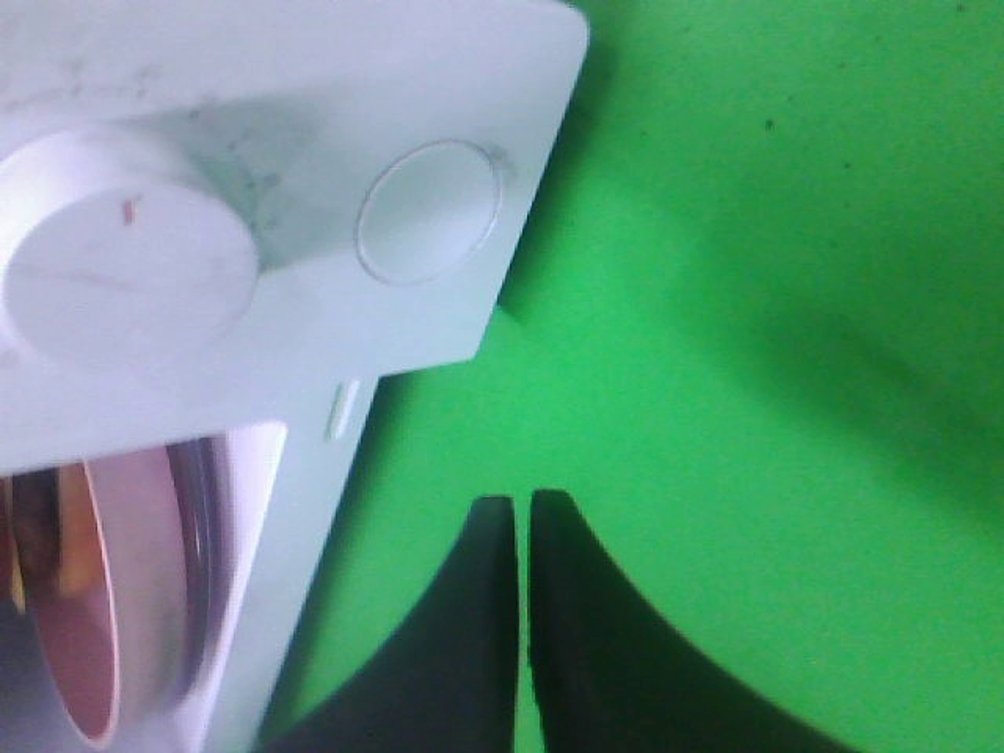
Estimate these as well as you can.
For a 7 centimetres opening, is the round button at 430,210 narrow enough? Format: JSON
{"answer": true}
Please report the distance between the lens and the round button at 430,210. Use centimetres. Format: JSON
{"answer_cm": 15.7}
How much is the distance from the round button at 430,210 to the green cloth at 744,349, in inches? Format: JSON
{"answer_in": 2.9}
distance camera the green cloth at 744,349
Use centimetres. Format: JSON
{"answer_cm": 16.9}
